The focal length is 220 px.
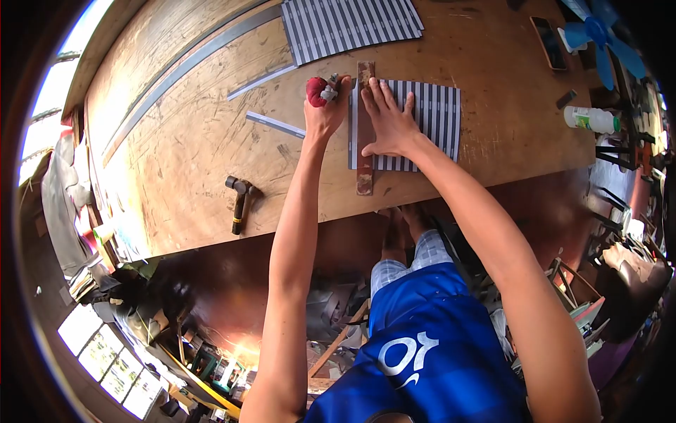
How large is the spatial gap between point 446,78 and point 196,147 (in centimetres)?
66.3

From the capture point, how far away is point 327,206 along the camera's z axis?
20.16 inches

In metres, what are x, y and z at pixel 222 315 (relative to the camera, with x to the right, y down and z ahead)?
(-1.408, 1.136, 1.887)

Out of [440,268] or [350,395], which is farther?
[440,268]

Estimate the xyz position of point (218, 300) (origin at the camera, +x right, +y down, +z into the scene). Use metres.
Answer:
(-1.362, 0.909, 1.802)

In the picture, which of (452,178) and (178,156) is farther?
(178,156)

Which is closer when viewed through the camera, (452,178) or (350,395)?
(350,395)

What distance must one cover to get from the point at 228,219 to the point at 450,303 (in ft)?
1.957

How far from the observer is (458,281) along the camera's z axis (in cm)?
47.4

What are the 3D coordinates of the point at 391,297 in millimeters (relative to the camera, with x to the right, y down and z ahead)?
(108, 221, 523)

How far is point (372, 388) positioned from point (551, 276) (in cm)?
237.0

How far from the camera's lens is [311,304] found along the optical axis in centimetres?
150.0

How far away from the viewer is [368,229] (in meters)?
1.329

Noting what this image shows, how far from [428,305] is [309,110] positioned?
0.430 metres

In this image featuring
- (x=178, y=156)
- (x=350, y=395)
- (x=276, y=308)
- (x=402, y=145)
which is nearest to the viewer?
(x=350, y=395)

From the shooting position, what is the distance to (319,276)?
1.474 m

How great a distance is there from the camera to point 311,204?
34.7 cm

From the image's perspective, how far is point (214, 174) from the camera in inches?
19.90

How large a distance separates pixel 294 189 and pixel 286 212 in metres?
0.039

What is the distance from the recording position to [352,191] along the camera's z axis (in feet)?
1.604

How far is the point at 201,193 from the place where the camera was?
528 millimetres

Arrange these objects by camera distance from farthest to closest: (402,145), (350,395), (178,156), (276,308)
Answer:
(178,156) → (402,145) → (276,308) → (350,395)

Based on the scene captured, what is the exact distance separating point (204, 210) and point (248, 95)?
36.2 cm
